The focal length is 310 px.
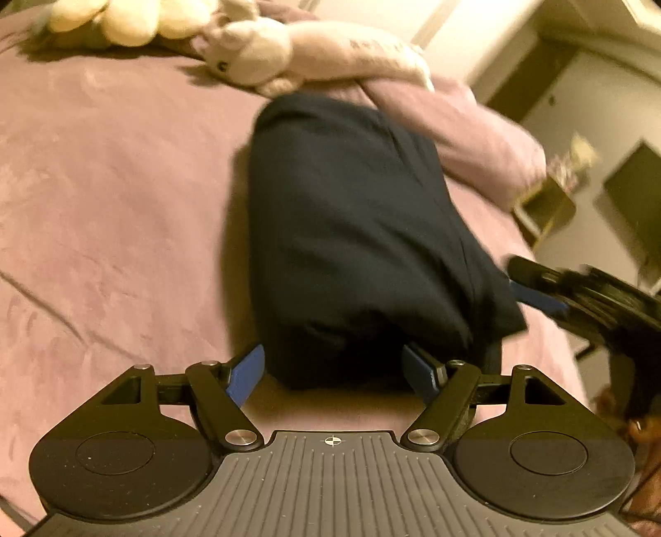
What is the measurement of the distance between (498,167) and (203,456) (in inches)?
33.25

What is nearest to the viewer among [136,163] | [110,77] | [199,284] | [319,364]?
[319,364]

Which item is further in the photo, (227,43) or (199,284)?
(227,43)

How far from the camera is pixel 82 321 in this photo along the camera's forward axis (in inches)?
7.30

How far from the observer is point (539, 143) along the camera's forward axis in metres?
2.218

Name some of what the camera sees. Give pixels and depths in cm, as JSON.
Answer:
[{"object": "purple bed cover", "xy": [103, 207], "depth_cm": 24.7}, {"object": "long pink plush", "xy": [255, 62], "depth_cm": 49.6}, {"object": "dark navy garment", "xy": [351, 231], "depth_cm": 19.9}]

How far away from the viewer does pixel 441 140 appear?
659 mm

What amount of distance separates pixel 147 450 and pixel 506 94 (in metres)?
4.119

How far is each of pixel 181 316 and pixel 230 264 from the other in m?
0.074

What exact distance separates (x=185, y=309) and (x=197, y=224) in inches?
3.96

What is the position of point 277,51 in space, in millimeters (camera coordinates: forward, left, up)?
(498, 107, 450)

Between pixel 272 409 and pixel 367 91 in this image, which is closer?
pixel 272 409

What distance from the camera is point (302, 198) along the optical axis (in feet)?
0.717

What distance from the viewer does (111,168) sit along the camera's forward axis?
277mm

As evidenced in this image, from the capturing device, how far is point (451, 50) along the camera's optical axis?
1619mm

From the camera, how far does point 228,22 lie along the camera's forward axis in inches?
15.77

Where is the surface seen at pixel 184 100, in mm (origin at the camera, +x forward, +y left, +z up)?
(424, 250, 299)

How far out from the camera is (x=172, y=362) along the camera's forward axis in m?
0.206
